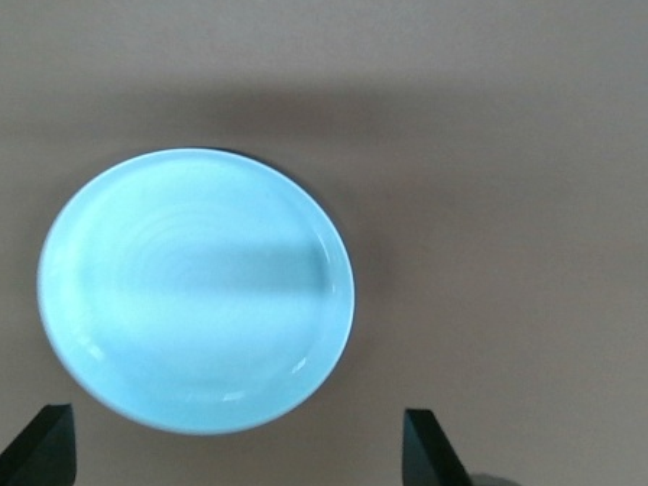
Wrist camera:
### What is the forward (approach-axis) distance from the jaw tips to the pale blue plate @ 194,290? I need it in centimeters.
Approximately 18.3 centimetres

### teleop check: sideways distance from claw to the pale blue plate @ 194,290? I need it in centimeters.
Left: 4.1 centimetres

